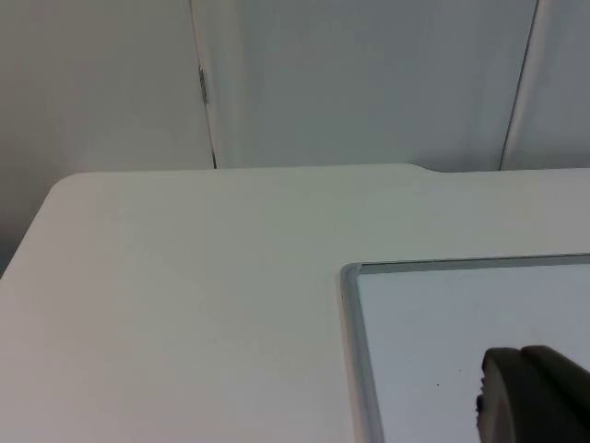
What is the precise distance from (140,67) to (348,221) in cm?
31.2

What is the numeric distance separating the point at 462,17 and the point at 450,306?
35.0 cm

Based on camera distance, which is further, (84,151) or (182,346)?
(84,151)

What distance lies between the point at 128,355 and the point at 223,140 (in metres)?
0.34

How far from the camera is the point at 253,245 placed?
25.37 inches

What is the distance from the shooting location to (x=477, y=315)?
549mm

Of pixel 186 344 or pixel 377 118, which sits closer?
pixel 186 344

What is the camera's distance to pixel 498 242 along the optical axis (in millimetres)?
641

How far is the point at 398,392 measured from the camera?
0.48m

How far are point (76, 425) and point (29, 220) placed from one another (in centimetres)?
44.8

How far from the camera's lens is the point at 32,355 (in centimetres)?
51.4

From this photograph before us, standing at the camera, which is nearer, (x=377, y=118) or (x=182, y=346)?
(x=182, y=346)

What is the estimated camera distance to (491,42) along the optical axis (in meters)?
0.70

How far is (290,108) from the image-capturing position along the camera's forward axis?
0.73 m

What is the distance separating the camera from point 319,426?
45.4 centimetres

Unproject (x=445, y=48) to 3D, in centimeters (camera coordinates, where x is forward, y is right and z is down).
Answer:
(69.8, 18.0, -22.4)

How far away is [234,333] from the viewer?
1.754 ft

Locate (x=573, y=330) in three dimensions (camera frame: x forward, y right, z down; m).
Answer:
(0.531, 0.256, 0.092)

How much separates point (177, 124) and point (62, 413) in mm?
398

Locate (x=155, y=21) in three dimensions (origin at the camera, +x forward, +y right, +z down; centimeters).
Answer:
(65.0, -16.3, -23.9)

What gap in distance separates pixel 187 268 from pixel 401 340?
9.47 inches
